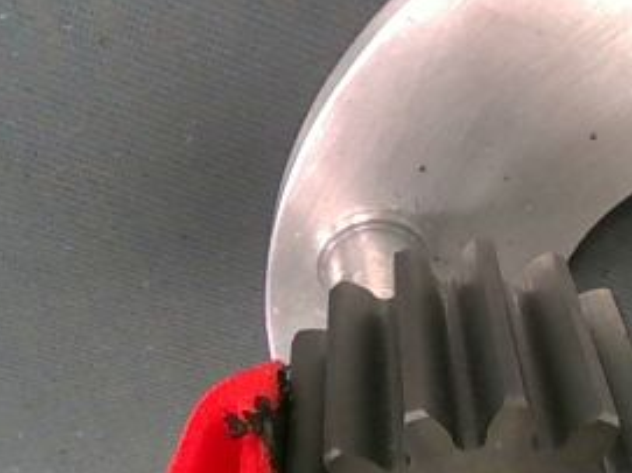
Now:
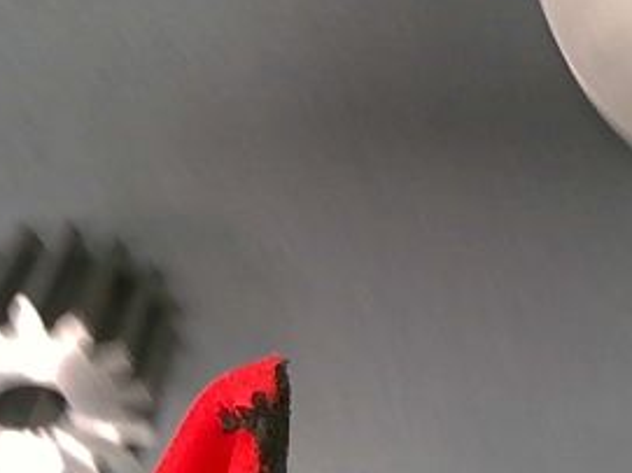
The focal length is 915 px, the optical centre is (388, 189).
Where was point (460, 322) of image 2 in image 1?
out of view
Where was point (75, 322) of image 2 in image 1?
out of view
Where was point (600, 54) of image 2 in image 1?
out of view
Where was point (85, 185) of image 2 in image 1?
out of view
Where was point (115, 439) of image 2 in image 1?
out of view
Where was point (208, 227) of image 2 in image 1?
out of view
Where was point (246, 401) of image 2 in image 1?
on the gripper
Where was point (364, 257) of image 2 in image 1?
out of view
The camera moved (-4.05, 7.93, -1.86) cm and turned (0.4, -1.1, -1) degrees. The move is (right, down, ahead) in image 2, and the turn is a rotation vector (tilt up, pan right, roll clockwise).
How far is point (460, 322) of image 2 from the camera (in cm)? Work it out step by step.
In image 1: out of view, so can't triangulate
Depth by eye ≈ 21.5 cm
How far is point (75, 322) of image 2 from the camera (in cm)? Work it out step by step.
In image 1: out of view, so can't triangulate
Depth by eye ≈ 18.0 cm
